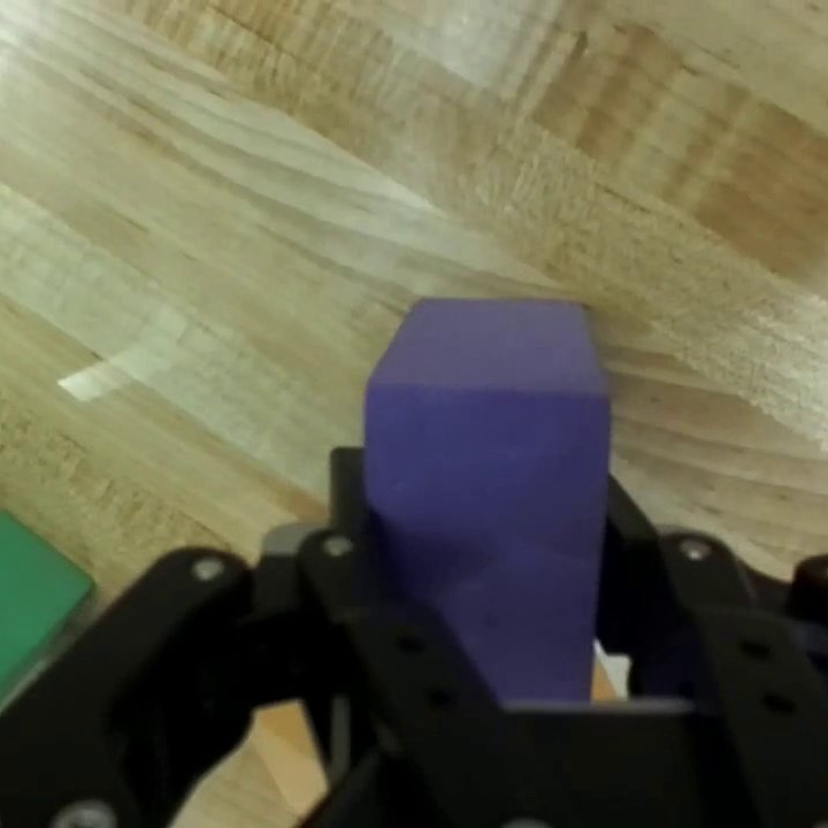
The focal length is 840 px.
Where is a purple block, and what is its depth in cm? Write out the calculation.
Pixel: (484, 392)
Opposite edges: (368, 500), (605, 500)
Size in the image = 605 - 368 = 237 px
Actual size ~ 3.7 cm
Depth = focal length * actual size / size in the image = 840 * 3.7 / 237 = 13.1 cm
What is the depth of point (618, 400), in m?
0.198
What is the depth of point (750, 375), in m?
0.189
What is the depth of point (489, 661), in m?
0.143
